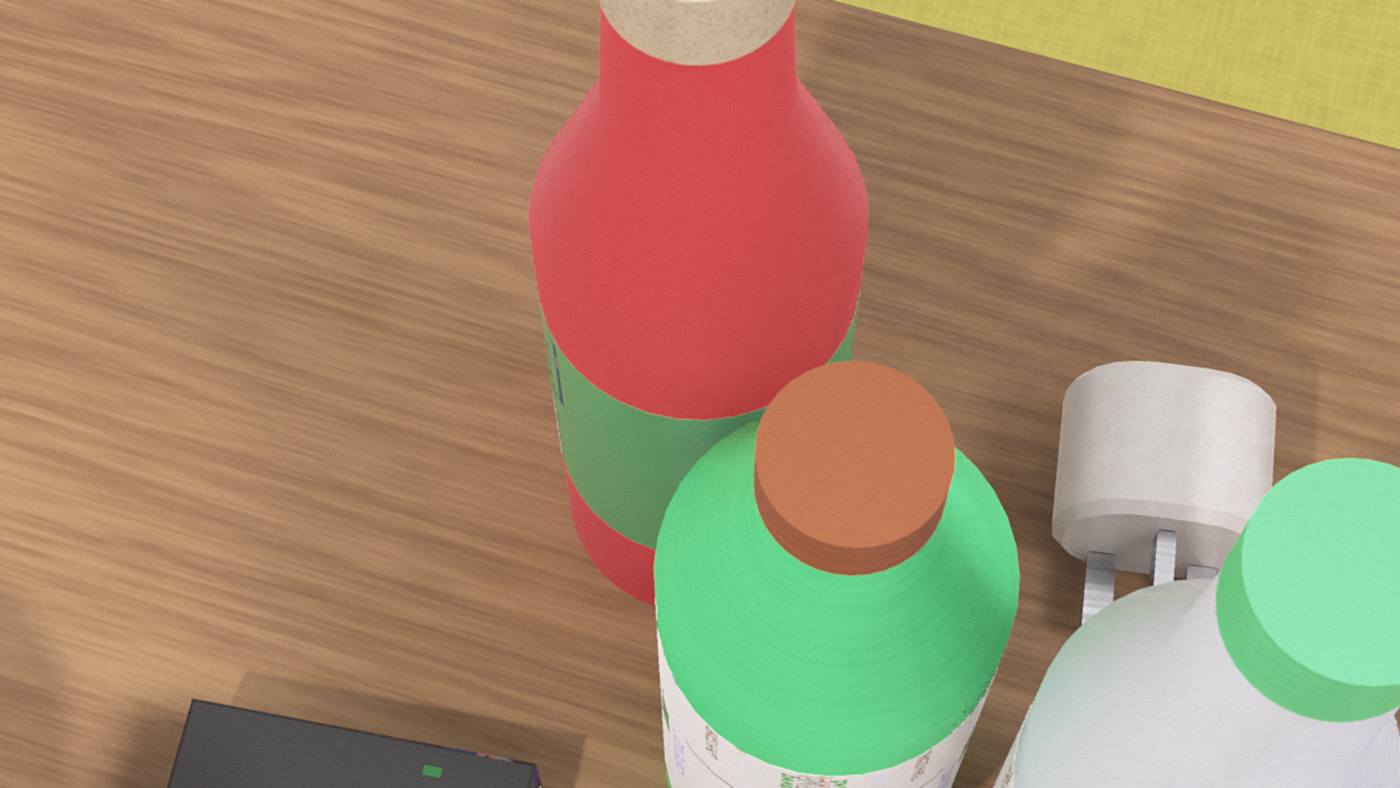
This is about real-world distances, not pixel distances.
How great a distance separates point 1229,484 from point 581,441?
14.0 cm

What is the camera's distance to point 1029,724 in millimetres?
394

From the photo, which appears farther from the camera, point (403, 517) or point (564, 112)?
point (564, 112)

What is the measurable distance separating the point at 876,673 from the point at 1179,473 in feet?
0.474

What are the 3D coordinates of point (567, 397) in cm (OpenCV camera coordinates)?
(-2.5, 0.1, 46.1)

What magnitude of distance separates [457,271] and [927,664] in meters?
0.218

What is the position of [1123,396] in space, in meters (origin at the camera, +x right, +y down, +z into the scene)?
(0.091, 0.001, 0.519)

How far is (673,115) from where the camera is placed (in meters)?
0.365

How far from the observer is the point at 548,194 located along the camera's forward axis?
1.360 ft

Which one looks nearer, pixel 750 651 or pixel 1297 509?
pixel 1297 509

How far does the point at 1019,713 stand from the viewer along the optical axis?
533mm

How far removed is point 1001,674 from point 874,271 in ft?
0.336

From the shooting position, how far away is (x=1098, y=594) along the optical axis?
530mm

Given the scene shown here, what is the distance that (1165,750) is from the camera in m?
0.352

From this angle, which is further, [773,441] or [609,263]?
[609,263]

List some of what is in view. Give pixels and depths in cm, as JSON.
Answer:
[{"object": "bottle", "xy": [831, 593], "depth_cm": 37.7}]

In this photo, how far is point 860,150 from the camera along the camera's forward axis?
1.927 ft

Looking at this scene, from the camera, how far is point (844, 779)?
41.9 cm
